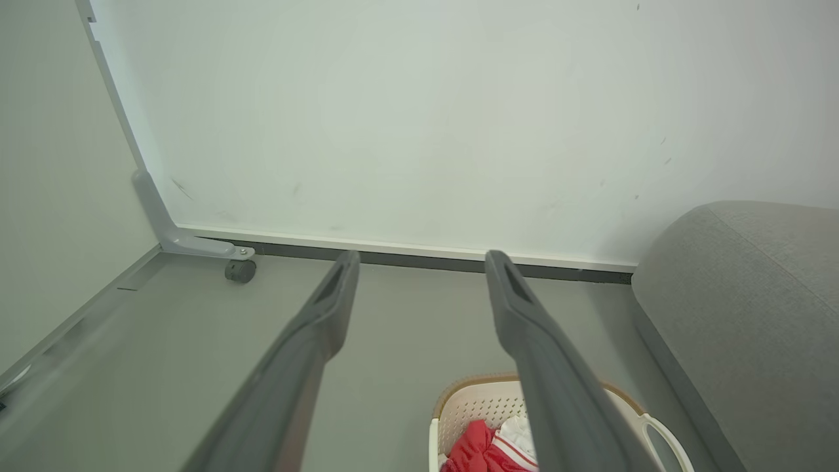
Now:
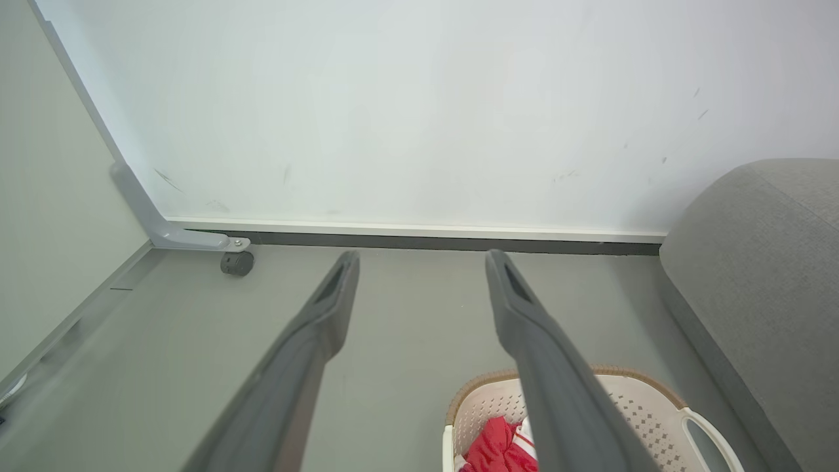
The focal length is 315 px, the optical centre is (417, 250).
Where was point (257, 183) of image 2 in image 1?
[267, 197]
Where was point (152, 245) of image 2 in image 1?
[161, 249]
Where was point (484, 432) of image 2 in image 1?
[465, 434]
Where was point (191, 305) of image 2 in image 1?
[194, 307]
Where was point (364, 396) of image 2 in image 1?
[356, 399]
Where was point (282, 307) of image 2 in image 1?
[281, 314]
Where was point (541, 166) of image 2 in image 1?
[526, 197]
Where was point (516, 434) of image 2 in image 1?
[495, 436]
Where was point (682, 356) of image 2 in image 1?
[650, 375]
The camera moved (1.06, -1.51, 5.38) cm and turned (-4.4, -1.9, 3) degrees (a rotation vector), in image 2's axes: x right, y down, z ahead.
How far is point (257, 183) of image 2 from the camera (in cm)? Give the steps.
Same point in image 1: (267, 197)
Lens distortion: small
Corrected for the turn = (267, 197) rotated by (4.4, 1.9, -3) degrees = (274, 180)
Parallax in x = 274 - 257 = 17 px
Pixels from centre = 274 - 417 = -143 px
Depth = (focal length * move right - pixels from centre * move ahead) / parallax = (315 * 1.06 - (-143) * 5.38) / 17 = (333.9 - (-769.34)) / 17 = 1103.24 / 17 = 64.9 cm
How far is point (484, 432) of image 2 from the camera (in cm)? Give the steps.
Same point in image 1: (465, 434)
Lens distortion: small
Corrected for the turn = (465, 434) rotated by (4.4, 1.9, -3) degrees = (482, 401)
Parallax in y = 401 - 432 = -31 px
Pixels from centre = 401 - 250 = 151 px
Depth = (focal length * move down - pixels from centre * move ahead) / parallax = (315 * (-1.51) - 151 * 5.38) / (-31) = (-475.65 - 812.38) / (-31) = -1288.03 / (-31) = 41.5 cm
